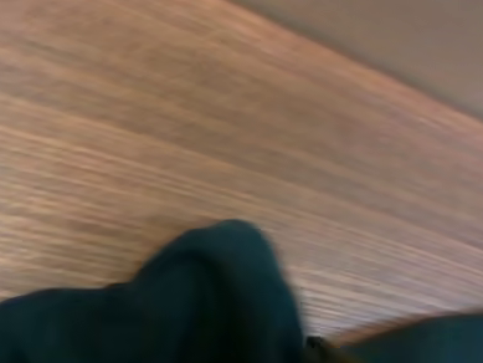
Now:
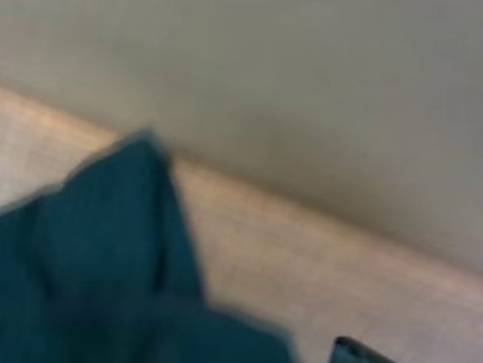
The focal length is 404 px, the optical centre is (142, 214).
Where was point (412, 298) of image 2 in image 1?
[338, 92]
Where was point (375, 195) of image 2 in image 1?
out of view
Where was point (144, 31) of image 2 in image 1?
out of view
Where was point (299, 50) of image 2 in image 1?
out of view
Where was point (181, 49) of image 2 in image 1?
out of view
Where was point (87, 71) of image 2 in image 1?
out of view
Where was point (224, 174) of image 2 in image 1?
out of view
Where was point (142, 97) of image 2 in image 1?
out of view
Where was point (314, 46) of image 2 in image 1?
out of view
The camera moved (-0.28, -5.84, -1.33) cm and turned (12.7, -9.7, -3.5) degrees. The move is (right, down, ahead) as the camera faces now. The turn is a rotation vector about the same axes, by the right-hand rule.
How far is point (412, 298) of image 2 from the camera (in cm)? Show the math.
Same point in image 1: (338, 92)
Lens distortion: small
Corrected for the turn = (338, 92) rotated by (-12.7, 9.7, 3.5) degrees = (426, 193)
Shift in y = 193 - 298 = -105 px
Pixels from centre = 193 - 214 = -21 px
Depth = (focal length * move down - pixels from centre * move ahead) / shift = (404 * (-5.84) - (-21) * (-1.33)) / (-105) = (-2359.36 - 27.93) / (-105) = -2387.29 / (-105) = 22.7 cm
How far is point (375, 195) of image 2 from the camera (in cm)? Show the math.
Same point in image 1: out of view, so can't triangulate
Estimated depth: about 21.6 cm
